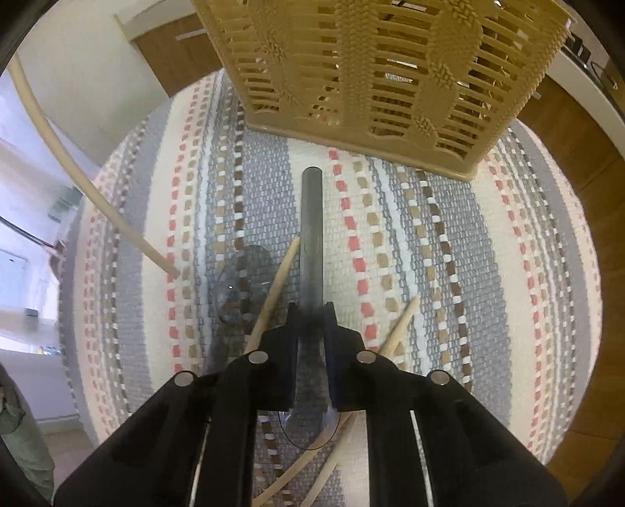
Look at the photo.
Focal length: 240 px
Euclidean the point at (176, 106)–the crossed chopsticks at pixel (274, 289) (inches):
9.1
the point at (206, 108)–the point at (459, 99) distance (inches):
8.5
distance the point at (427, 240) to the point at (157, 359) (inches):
7.7
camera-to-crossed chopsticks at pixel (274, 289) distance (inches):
5.4
